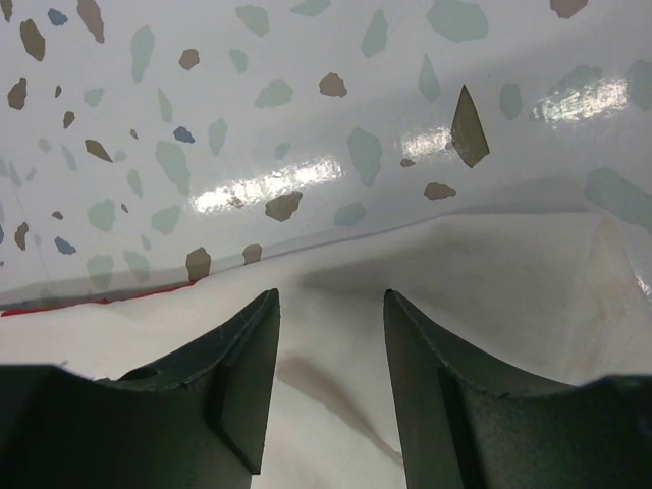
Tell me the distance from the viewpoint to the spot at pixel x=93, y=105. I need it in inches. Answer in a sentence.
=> Along the camera's viewing axis, the spot at pixel x=93, y=105 is 7.5 inches out.
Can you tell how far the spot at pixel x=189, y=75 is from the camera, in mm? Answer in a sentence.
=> In camera coordinates, the spot at pixel x=189, y=75 has a depth of 170 millimeters.
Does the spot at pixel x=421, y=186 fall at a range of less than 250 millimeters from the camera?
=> Yes.
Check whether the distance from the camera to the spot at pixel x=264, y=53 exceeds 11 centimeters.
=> Yes.
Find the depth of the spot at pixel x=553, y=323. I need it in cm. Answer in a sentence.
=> The spot at pixel x=553, y=323 appears at a camera distance of 14.4 centimeters.
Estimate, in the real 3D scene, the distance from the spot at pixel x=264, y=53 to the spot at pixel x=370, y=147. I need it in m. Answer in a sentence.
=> From the spot at pixel x=264, y=53 to the spot at pixel x=370, y=147 it is 0.056 meters.
